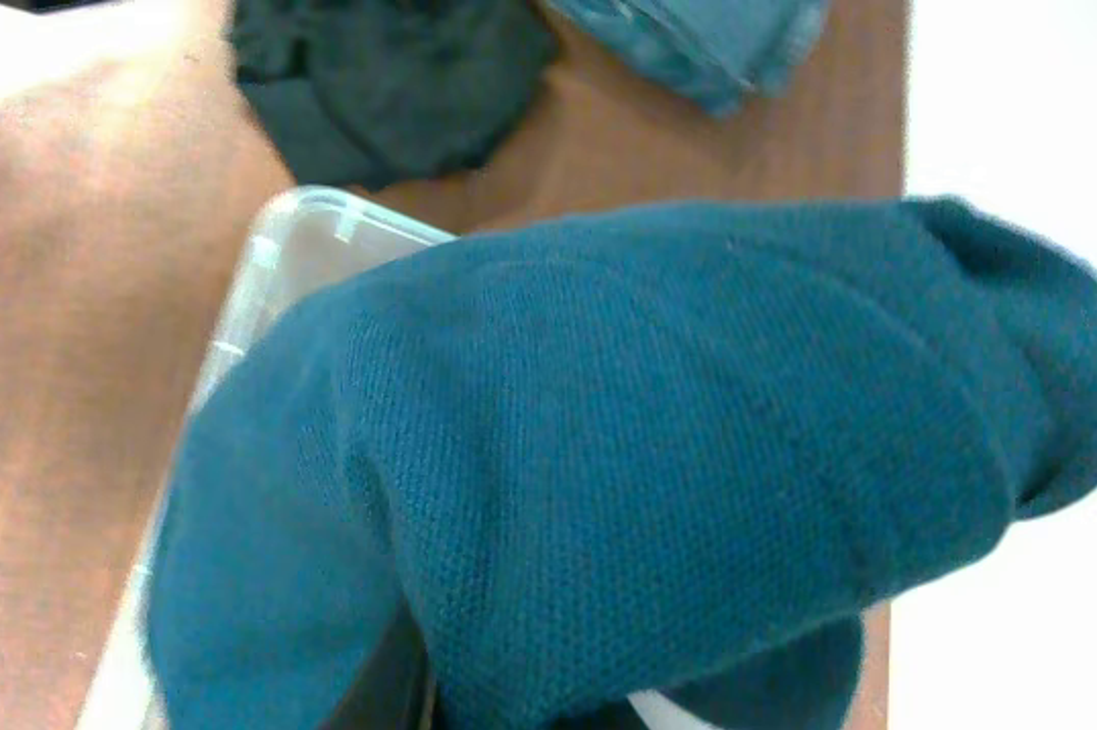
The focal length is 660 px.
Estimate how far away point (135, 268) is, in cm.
36.1
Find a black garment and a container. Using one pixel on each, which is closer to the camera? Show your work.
Black garment: pixel (386, 82), depth ≈ 38.7 cm
Container: pixel (323, 235), depth ≈ 27.3 cm
Depths: 27.3 < 38.7
Closer to the camera: container
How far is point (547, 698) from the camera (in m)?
0.062
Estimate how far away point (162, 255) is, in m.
0.367
